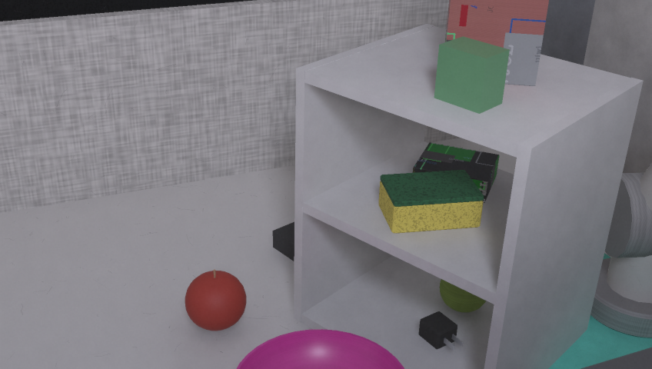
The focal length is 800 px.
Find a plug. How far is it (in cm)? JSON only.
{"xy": [439, 330], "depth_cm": 92.1}
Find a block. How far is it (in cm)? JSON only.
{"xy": [471, 74], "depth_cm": 73.9}
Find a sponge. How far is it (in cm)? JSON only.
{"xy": [430, 201], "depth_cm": 84.2}
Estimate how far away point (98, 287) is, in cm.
104.5
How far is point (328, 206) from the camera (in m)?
0.904
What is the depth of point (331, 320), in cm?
97.3
